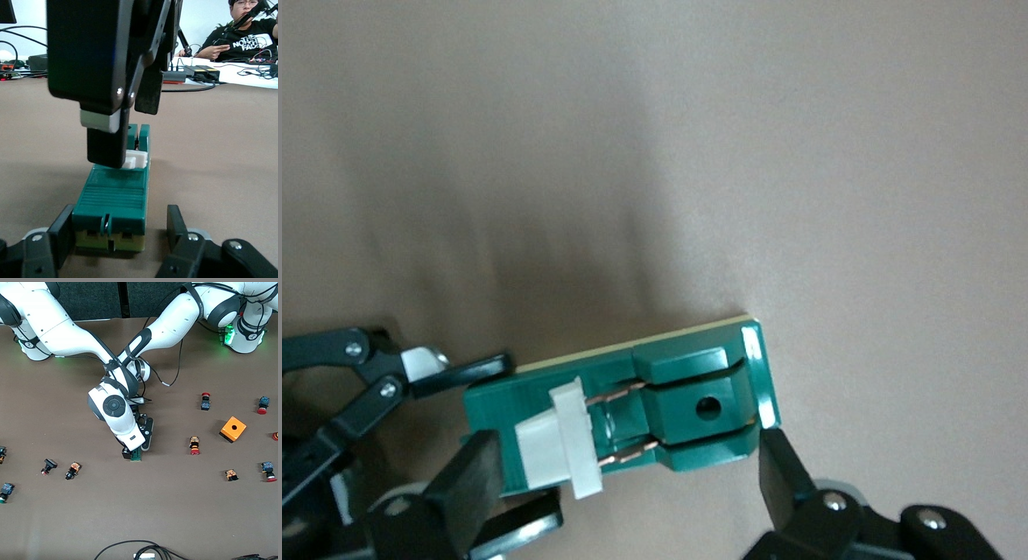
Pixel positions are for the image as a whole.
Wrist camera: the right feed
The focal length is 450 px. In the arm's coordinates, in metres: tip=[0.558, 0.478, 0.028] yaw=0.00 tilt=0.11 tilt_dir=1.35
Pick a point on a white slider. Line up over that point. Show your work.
White slider: pixel (559, 440)
Where the gripper would land: (628, 446)
Offset right in the image ~ -0.022 m
Offset up in the image ~ 0.007 m
Image right, in the arm's axes = (cos(yaw), sin(yaw)) = (cos(0.00), sin(0.00)) = (1.000, 0.000)
Image up, in the arm's axes = (-sin(yaw), cos(yaw)) = (0.000, 1.000)
Move = offset right * image right + offset up * image up = -0.022 * (1.000, 0.000) + 0.007 * (0.000, 1.000) = (-0.022, 0.007) m
Goal = tip + move = (0.558, 0.478) + (-0.022, 0.007) = (0.536, 0.485) m
Distance to move = sqrt((-0.022)**2 + 0.007**2) = 0.023 m
Already lined up (within 0.02 m)? 0.023 >= 0.02, so no
